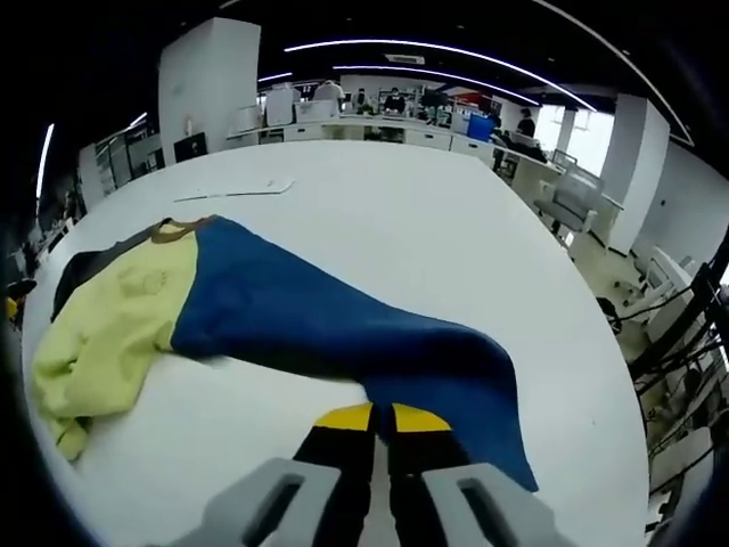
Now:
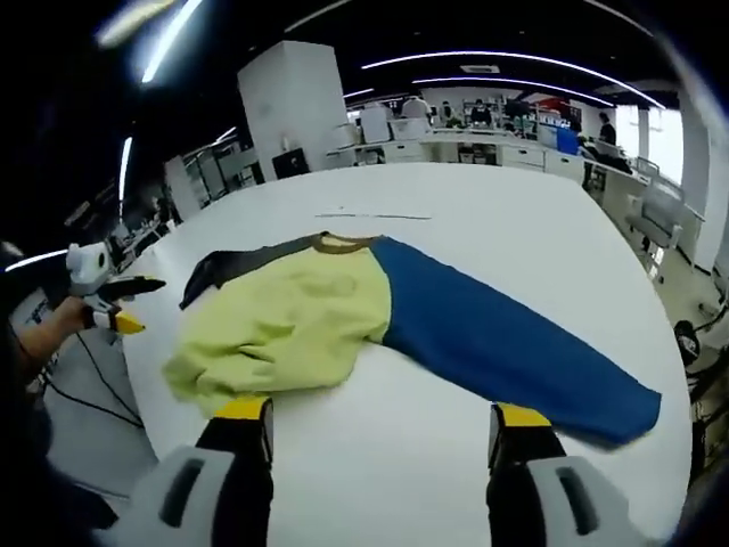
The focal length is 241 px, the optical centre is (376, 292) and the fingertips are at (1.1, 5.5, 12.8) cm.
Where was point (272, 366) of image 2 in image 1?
[71, 389]
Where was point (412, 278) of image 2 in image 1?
[226, 263]
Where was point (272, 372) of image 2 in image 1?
[70, 396]
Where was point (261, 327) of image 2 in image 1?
[84, 340]
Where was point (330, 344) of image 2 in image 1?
[118, 358]
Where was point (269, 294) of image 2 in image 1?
[100, 299]
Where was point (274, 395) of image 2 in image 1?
[89, 420]
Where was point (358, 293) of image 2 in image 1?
[164, 289]
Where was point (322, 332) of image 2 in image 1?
[113, 343]
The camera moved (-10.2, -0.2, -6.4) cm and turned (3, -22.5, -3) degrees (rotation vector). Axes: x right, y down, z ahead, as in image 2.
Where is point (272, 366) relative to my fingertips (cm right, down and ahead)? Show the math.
In image 1: (71, 389)
Lens distortion: too large to triangulate
Estimated depth ≈ 18.4 cm
Right of the camera ≈ -8.8 cm
Down from the camera ≈ 6.2 cm
From the fingertips = (right, down, depth) - fingertips = (-8.8, 6.2, 18.4) - (1.1, 5.5, 12.8) = (-9.9, 0.7, 5.6) cm
If I closed now, would that point be between the fingertips? no
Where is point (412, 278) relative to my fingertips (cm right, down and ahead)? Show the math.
In image 1: (226, 263)
Lens distortion: too large to triangulate
Estimated depth ≈ 29.5 cm
Right of the camera = (x - centre x) × depth / focal length = (412 - 376) × 29.5 / 241 = 4.4 cm
Down from the camera = (y - centre y) × depth / focal length = (278 - 292) × 29.5 / 241 = -1.7 cm
From the fingertips = (right, down, depth) - fingertips = (4.4, -1.7, 29.5) - (1.1, 5.5, 12.8) = (3.3, -7.2, 16.7) cm
If I closed now, would that point be between the fingertips? no
